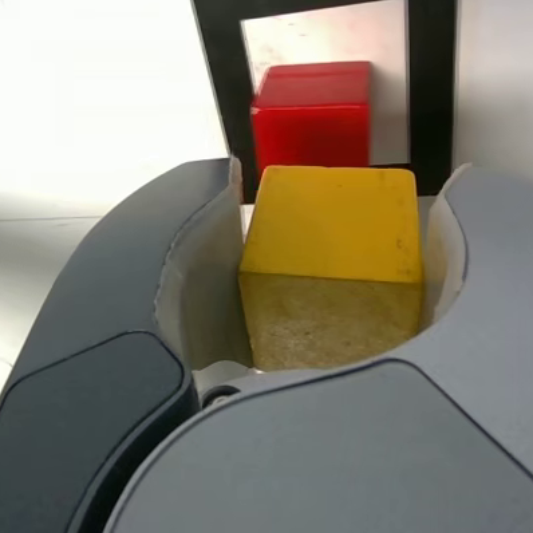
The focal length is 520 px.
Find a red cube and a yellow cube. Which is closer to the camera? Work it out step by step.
Red cube: at (312, 107), depth ≈ 17.7 cm
Yellow cube: at (330, 268), depth ≈ 11.3 cm
Comparison: 11.3 < 17.7
Closer to the camera: yellow cube
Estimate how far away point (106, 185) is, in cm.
26.8
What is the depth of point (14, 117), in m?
0.253
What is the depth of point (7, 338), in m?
0.374
